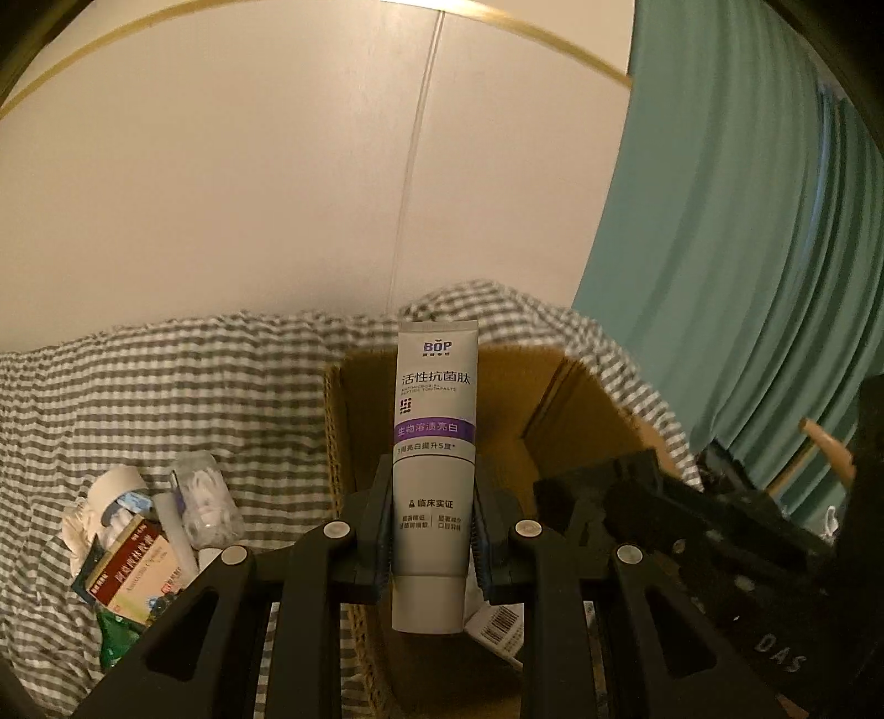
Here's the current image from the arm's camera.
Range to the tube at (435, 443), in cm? 10.1 centimeters.
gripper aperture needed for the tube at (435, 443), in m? 0.025 meters.
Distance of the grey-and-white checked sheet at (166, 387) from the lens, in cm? 30.3 centimeters.
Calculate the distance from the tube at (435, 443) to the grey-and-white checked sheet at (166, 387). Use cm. 36.9 centimeters.
